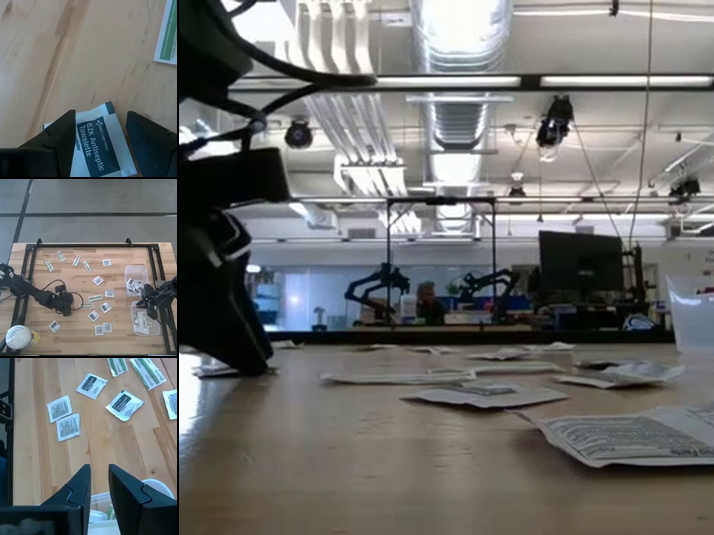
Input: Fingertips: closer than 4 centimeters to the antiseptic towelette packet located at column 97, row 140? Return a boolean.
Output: True
